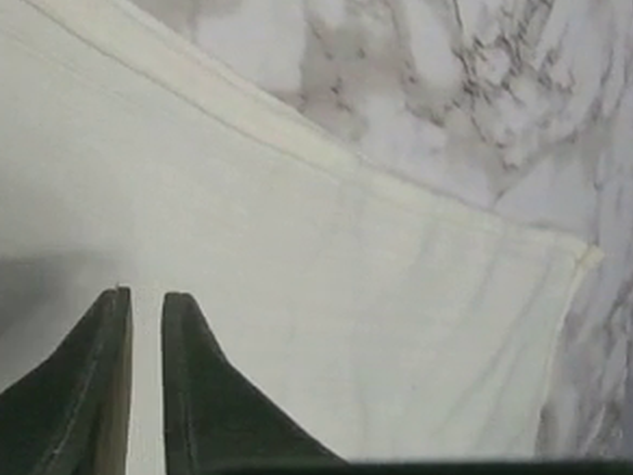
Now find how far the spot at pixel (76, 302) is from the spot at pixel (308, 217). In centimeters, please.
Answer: Roughly 8.1 centimeters.
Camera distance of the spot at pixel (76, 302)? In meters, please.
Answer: Approximately 0.158 meters.
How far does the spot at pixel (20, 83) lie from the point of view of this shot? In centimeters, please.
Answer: About 13.7 centimeters.
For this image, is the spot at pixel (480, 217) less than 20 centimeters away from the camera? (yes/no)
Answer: no
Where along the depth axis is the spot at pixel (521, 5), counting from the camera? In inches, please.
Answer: Roughly 12.9 inches from the viewpoint.
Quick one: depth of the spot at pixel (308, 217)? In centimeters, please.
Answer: 22.4 centimeters or so.
